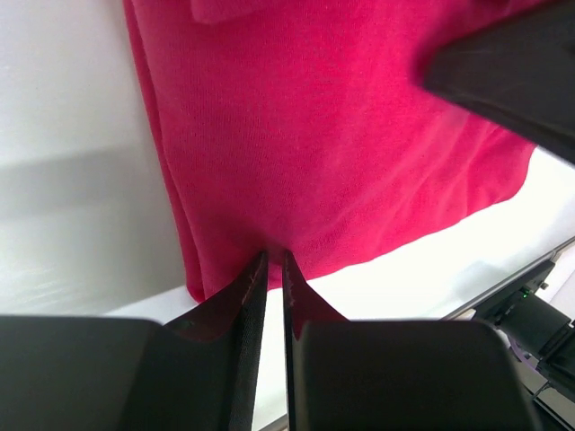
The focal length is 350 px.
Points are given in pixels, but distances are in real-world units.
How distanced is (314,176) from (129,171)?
0.199 feet

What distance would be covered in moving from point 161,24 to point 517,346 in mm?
534

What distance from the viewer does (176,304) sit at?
14.2cm

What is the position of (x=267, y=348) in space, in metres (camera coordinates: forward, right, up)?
(0.200, -0.011, -0.074)

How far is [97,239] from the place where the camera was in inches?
4.24

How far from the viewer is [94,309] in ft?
0.398

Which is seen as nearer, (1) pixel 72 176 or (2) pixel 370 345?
(2) pixel 370 345

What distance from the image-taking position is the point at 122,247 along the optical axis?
0.114 metres

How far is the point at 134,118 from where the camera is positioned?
9.5cm

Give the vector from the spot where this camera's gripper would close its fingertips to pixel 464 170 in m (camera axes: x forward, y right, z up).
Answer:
(0.034, 0.098, 0.042)

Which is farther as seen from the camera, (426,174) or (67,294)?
(426,174)

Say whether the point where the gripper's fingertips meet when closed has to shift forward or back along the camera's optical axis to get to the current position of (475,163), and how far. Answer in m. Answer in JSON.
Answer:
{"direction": "forward", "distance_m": 0.044}

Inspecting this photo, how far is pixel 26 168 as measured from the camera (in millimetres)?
87

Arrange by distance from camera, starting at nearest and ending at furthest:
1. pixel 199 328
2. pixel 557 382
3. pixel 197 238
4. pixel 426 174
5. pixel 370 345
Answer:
pixel 370 345 < pixel 199 328 < pixel 197 238 < pixel 426 174 < pixel 557 382

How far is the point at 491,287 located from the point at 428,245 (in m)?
0.222

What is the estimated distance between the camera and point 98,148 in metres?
0.094

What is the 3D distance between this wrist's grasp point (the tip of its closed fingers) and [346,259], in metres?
0.036

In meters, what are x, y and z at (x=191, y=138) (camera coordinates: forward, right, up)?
(0.099, -0.027, 0.023)

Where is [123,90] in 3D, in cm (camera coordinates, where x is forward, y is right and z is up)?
(9.0, -4.2, 3.3)

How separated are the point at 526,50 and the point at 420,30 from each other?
0.034m

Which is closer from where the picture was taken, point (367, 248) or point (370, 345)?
point (370, 345)

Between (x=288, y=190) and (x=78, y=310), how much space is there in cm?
8.2

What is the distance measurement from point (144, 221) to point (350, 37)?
8.4 cm

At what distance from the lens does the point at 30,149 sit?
0.085 m

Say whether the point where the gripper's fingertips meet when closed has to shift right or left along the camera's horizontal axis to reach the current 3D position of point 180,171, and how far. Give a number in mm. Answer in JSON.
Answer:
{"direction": "left", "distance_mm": 26}

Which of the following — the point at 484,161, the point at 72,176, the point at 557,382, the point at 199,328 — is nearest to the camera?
the point at 199,328

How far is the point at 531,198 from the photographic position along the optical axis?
31.2 centimetres
